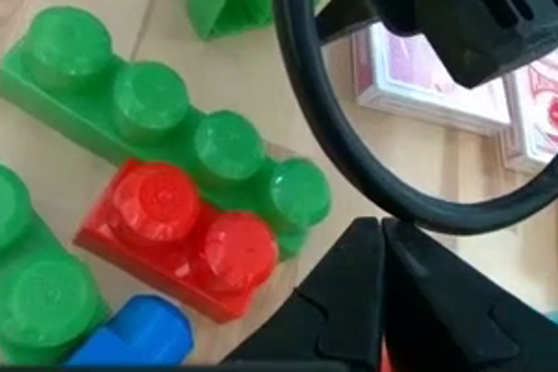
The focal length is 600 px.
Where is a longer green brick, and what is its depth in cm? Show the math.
Position in the image: (112, 100)
Edge pixels: (23, 40), (314, 224)
Size in the image = √((314 - 23)² + (224 - 40)²) = 344 px
Real size ≈ 11.7 cm
Distance from the camera = focal length × real size / size in the image = 600 × 11.7 / 344 = 20.4 cm
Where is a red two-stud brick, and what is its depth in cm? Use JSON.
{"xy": [193, 248], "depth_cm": 20.2}
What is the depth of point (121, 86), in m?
0.202
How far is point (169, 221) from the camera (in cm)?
19.2
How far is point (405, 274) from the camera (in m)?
0.084
